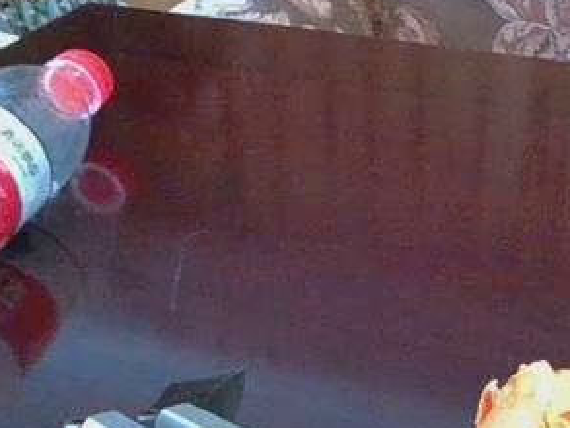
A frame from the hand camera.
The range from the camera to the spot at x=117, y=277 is 333 mm.
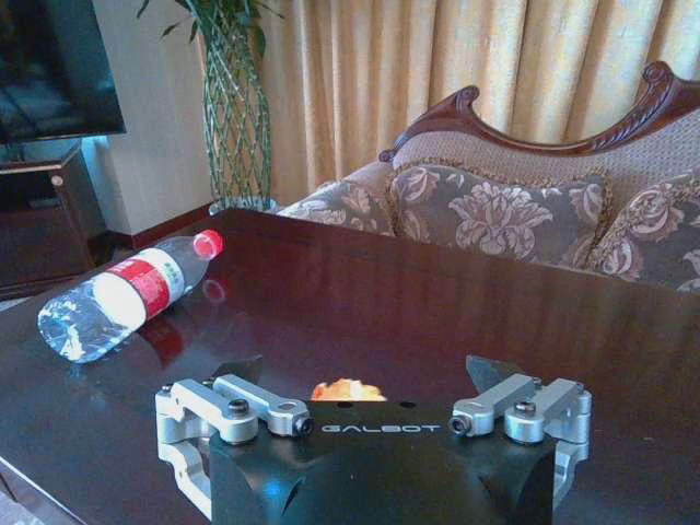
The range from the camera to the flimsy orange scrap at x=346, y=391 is 305 mm.
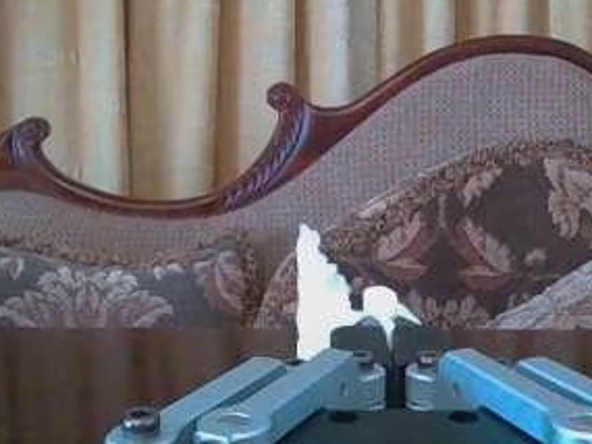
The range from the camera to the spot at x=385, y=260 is 1549 mm.
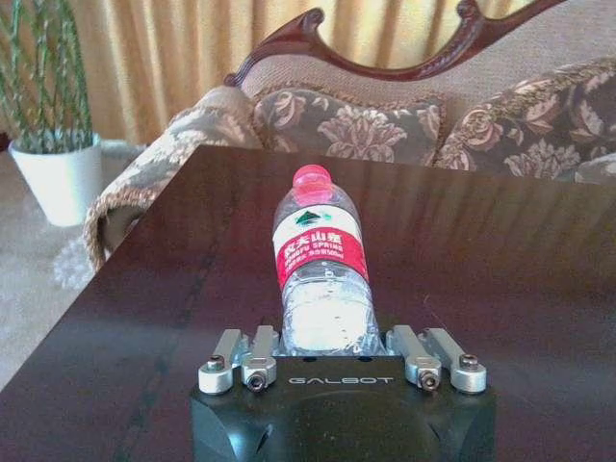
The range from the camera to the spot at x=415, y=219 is 368 mm.
